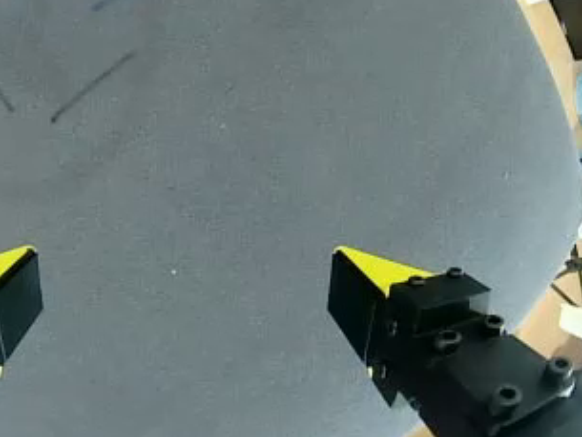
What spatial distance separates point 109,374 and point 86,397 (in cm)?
2.7

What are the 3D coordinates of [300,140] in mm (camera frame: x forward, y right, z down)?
(222, 5, -43)

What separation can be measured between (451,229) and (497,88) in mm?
107

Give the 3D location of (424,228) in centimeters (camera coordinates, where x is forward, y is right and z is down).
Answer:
(26.5, 9.0, 1.0)

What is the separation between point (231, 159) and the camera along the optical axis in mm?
213

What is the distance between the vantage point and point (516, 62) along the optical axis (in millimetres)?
266

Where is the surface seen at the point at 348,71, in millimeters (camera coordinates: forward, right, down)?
(222, 35, -83)

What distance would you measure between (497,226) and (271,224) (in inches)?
7.27

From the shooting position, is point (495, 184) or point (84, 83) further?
point (495, 184)

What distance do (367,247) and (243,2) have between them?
0.163m

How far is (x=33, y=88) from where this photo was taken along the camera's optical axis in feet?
0.559

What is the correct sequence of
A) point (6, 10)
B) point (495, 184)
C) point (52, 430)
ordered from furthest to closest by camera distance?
point (495, 184)
point (52, 430)
point (6, 10)

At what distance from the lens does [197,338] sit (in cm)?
23.3

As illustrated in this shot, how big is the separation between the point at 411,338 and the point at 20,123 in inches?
7.98

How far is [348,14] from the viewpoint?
0.704 ft

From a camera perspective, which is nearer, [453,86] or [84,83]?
[84,83]

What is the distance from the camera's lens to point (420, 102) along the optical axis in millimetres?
243

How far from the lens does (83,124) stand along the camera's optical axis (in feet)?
0.602

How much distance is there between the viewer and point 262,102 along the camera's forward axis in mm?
211

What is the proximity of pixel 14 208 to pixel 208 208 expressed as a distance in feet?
0.354

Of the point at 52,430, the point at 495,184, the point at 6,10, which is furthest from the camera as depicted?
the point at 495,184

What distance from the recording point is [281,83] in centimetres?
21.1

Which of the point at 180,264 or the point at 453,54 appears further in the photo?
the point at 453,54
